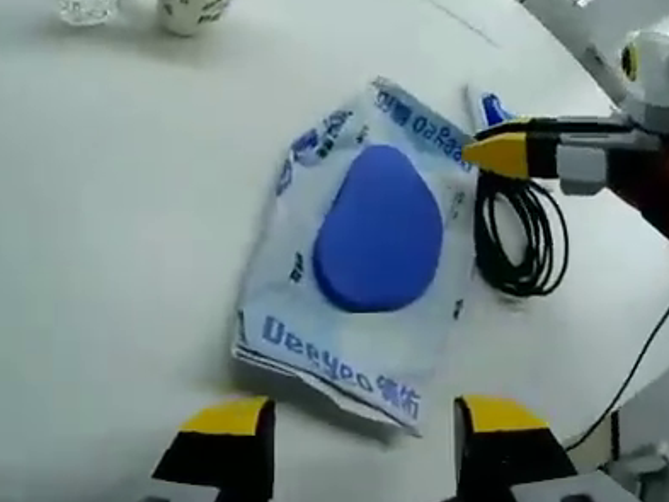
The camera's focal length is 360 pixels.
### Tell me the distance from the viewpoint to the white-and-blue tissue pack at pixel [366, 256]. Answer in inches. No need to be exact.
7 inches.

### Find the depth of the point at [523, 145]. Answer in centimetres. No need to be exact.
20 centimetres.

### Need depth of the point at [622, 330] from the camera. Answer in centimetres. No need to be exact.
36 centimetres.

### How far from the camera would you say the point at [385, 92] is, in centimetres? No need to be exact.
24 centimetres.

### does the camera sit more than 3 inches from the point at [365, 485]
Yep.

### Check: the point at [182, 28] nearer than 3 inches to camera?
Nope.

